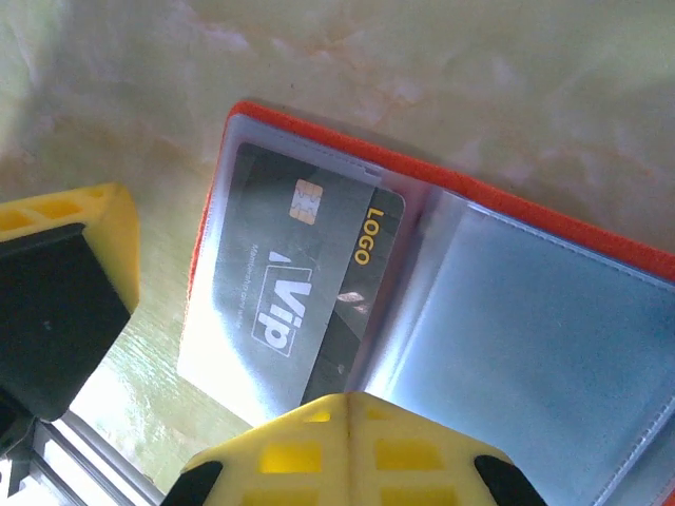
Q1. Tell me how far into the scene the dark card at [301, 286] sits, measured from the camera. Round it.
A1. 5in

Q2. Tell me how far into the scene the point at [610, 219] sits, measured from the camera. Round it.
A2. 4in

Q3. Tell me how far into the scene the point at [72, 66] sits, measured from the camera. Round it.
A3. 6in

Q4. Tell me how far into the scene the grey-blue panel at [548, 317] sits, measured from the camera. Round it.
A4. 4in

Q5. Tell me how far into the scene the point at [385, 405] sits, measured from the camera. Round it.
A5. 3in

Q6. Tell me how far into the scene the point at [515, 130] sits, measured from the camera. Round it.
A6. 4in

